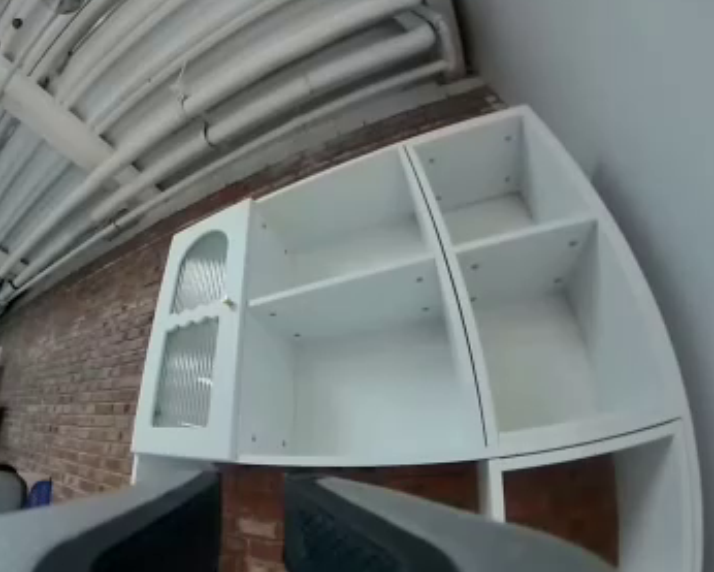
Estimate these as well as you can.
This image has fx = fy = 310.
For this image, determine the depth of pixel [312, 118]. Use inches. 49.4 inches
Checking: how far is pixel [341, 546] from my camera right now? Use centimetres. 7.5 centimetres
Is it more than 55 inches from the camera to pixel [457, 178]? no
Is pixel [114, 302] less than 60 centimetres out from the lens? no
